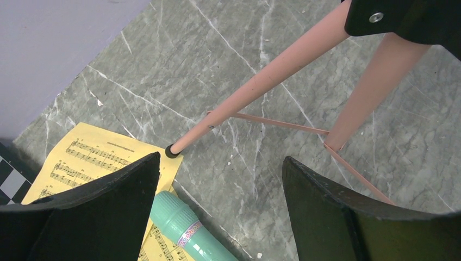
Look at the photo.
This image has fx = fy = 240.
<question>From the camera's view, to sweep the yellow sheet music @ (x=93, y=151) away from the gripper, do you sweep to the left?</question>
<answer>yes</answer>
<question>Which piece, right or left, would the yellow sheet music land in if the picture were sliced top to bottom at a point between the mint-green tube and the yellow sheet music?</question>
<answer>left</answer>
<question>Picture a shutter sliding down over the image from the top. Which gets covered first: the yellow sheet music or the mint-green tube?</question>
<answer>the yellow sheet music</answer>
